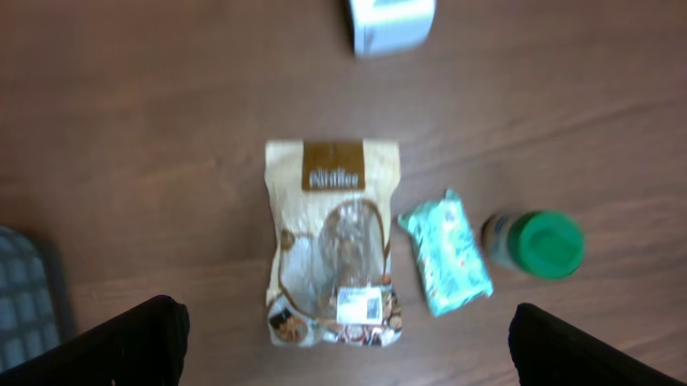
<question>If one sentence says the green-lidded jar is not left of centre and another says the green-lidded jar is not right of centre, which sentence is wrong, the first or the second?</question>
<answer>the second</answer>
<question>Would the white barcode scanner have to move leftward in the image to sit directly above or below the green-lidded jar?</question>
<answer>no</answer>
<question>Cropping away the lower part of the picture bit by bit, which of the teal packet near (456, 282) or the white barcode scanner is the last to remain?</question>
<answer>the white barcode scanner</answer>
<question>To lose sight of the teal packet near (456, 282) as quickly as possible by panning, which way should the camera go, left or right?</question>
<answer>left</answer>
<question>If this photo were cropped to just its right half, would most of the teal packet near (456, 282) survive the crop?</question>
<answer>yes</answer>
